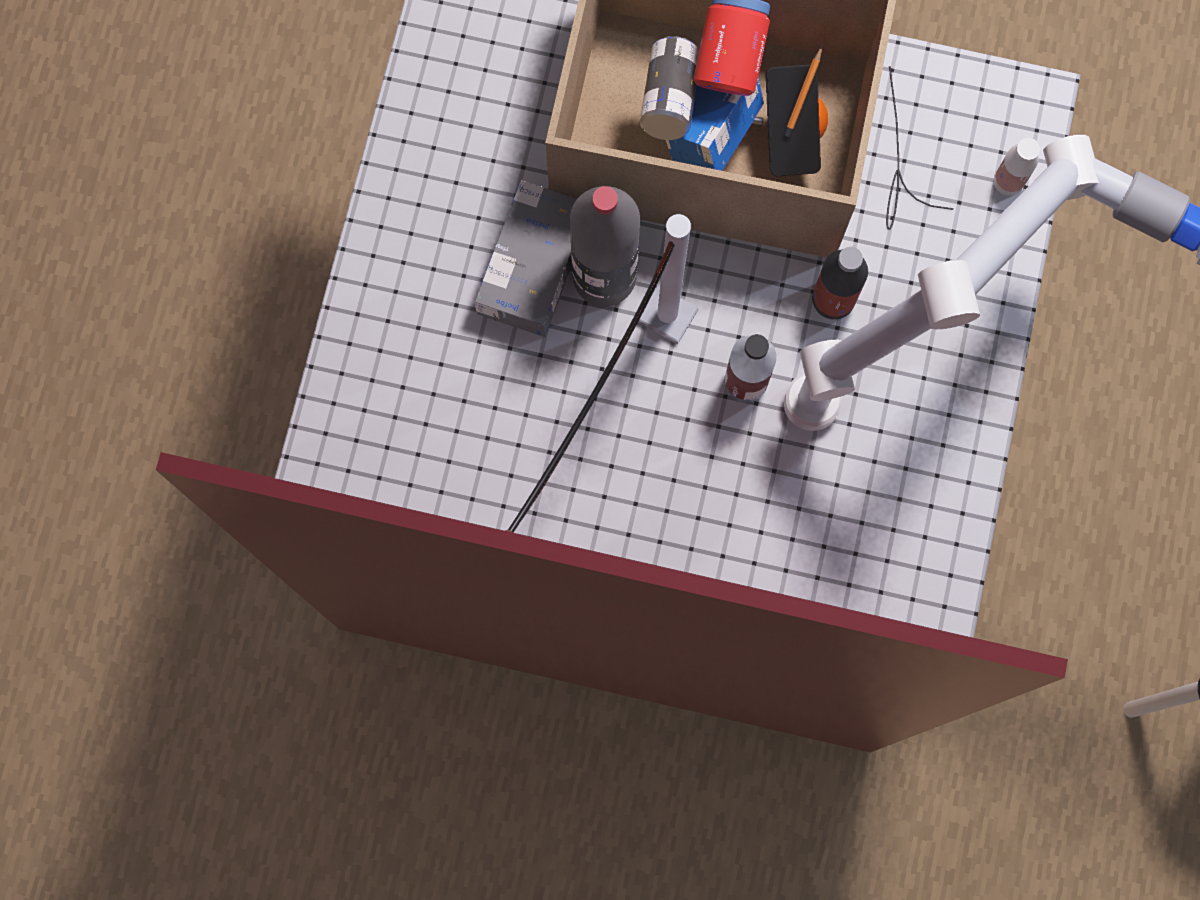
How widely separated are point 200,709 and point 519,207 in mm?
1283

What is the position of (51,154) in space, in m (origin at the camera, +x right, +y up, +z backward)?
(-1.038, 0.559, -3.584)

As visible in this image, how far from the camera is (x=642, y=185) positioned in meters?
2.477

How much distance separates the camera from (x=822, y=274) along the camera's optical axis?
246.7 cm

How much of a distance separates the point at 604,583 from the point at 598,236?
498mm

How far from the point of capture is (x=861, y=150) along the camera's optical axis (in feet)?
7.867

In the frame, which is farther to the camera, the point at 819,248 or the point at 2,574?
the point at 2,574

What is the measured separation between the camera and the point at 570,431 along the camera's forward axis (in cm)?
230.9

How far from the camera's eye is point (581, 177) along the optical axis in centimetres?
249.6

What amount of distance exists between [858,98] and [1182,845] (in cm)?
151.2

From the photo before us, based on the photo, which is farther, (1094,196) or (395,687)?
(395,687)

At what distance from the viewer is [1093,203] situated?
356.4cm

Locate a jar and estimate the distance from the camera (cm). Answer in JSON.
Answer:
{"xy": [732, 46], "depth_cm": 240.3}

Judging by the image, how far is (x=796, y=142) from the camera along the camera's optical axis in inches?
100.32

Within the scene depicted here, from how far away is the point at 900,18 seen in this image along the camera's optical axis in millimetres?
3643

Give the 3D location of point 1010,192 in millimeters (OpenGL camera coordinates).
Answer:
(564, 354, -2605)

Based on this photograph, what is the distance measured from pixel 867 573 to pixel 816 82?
0.659 m

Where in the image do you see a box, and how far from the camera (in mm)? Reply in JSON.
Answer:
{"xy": [529, 261], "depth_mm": 2535}
